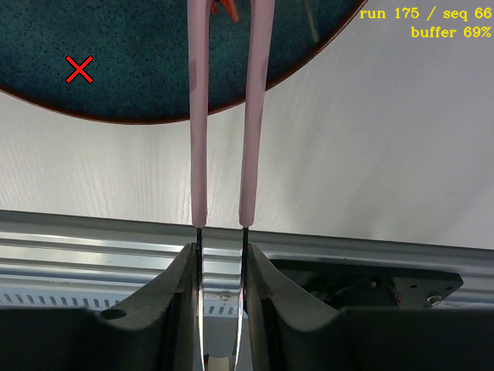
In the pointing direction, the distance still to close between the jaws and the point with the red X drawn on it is 63 millimeters.
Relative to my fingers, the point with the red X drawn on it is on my left.
